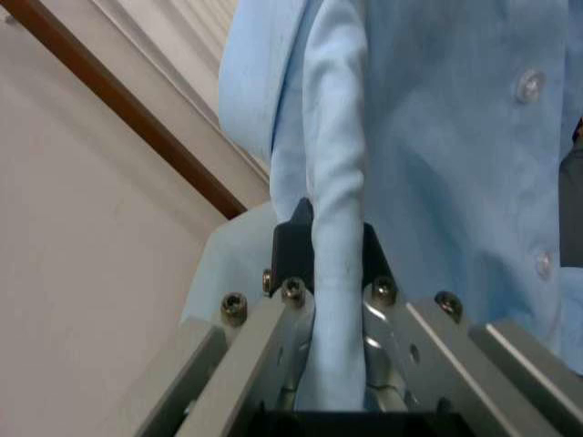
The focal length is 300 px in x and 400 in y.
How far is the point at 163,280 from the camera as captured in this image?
64.2 cm

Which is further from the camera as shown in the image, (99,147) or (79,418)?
(99,147)

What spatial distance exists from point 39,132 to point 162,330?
1.234ft

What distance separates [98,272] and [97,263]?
13mm

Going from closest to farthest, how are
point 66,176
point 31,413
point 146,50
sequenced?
point 31,413
point 66,176
point 146,50

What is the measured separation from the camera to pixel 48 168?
0.553 m

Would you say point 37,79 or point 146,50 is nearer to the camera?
point 37,79

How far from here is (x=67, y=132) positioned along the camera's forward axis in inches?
24.08

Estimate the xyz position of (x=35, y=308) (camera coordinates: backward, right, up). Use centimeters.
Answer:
(-46.4, -40.2, -10.5)

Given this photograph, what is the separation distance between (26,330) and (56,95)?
0.392m

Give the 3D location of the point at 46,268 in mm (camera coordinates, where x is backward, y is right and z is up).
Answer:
(-493, -409, -61)

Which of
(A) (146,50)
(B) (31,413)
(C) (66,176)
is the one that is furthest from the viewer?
(A) (146,50)

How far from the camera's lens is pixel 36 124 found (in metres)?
0.574

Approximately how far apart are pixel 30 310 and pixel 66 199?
166 mm

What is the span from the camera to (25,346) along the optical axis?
1.442ft

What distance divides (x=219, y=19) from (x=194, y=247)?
525 mm

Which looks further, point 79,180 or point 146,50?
point 146,50

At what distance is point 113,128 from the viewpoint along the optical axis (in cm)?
70.4

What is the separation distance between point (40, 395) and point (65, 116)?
42.2cm

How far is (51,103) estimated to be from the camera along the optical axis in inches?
24.23

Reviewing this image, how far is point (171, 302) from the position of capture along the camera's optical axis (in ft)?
2.091

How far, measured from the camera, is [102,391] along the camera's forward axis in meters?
0.487

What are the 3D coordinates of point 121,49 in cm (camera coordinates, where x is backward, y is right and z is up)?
(-86.0, -49.3, 37.5)
